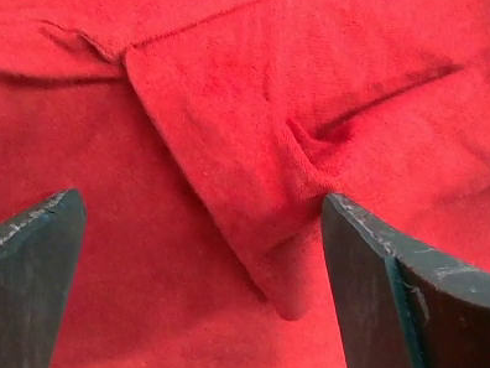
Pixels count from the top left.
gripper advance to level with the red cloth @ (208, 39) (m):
0.05
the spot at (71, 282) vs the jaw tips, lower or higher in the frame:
lower
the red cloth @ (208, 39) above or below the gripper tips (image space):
above
